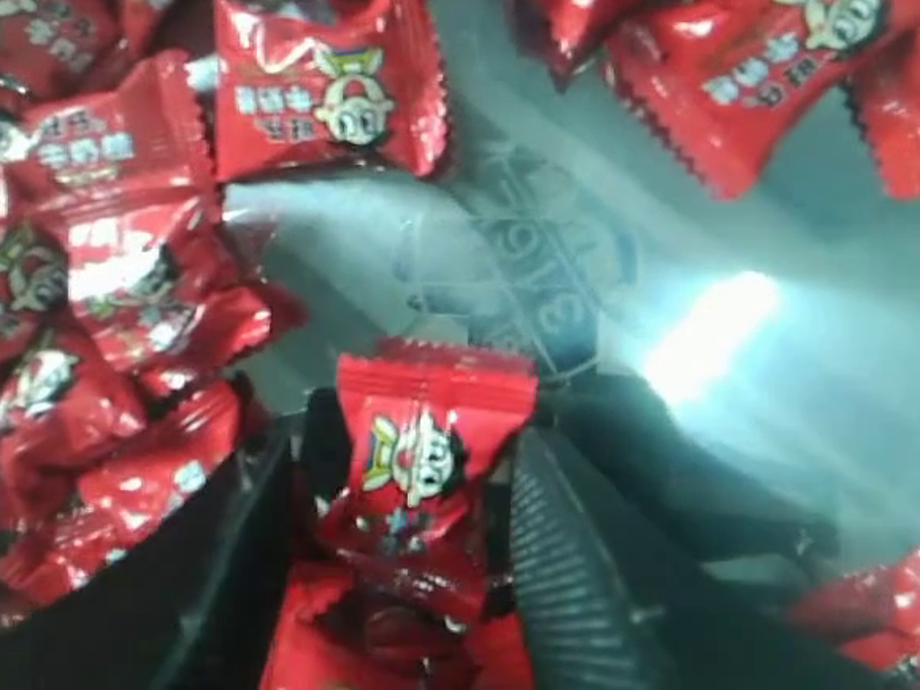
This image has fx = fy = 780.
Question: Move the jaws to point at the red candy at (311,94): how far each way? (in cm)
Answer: left 1.4, up 5.6

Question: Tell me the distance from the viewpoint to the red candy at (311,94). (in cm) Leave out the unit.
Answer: 12.0

